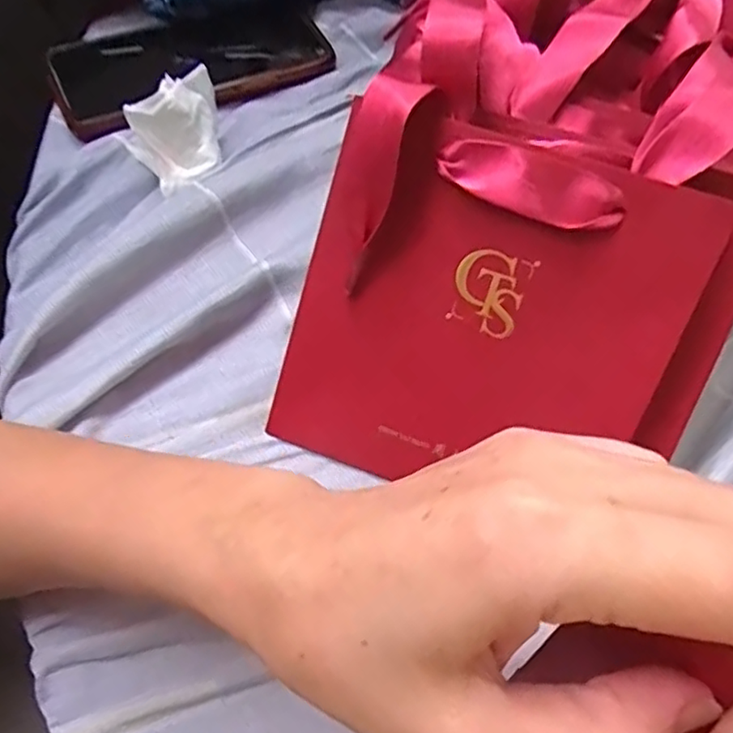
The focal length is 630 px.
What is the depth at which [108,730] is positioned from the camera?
0.210 metres

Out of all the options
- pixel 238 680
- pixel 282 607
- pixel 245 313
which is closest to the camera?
pixel 282 607

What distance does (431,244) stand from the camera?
0.242m

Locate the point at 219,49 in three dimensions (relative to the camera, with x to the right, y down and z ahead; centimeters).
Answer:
(-9.7, -20.6, 42.8)

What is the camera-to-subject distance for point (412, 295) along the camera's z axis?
0.808 ft

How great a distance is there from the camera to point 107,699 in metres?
0.218

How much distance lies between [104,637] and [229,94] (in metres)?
0.304

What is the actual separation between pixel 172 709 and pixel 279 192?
25.7 cm

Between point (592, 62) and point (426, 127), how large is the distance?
0.082 meters

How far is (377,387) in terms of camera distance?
0.256 meters

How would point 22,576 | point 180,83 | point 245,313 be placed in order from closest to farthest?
1. point 22,576
2. point 245,313
3. point 180,83

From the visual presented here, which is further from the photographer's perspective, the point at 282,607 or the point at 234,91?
the point at 234,91

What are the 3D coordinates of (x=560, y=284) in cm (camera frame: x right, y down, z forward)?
(7.0, -2.9, 23.5)

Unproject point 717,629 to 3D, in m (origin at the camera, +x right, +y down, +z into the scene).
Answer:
(0.058, 0.044, 0.104)

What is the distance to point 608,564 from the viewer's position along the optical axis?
10.3 cm

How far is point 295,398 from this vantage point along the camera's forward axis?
0.870 ft

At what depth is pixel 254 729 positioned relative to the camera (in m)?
0.212

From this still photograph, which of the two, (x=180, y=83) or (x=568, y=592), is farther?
(x=180, y=83)

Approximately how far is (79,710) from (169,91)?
286 millimetres

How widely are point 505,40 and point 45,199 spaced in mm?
238

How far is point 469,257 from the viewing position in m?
0.239

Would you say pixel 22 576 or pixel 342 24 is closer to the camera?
pixel 22 576

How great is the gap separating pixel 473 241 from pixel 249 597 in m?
0.153
